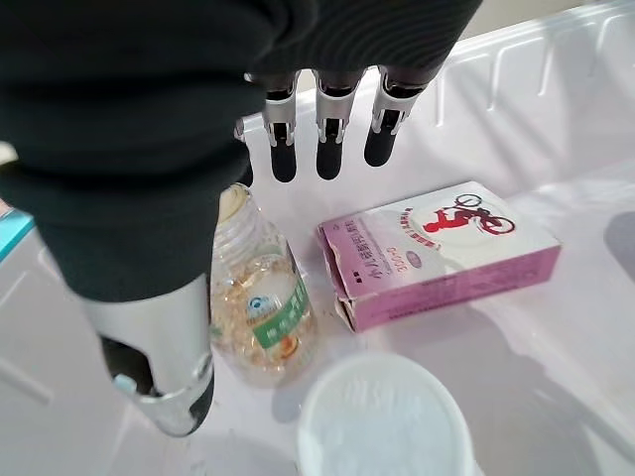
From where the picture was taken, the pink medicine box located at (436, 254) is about 0.16 metres away.
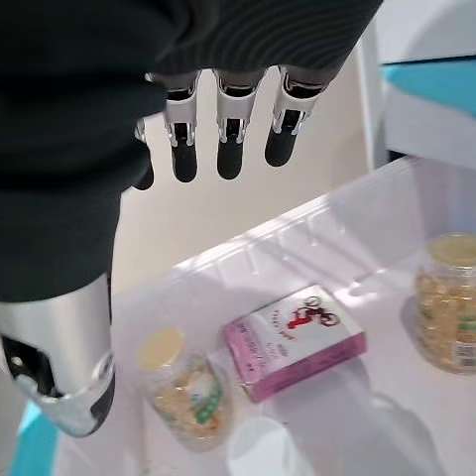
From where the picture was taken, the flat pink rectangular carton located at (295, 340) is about 0.27 metres away.
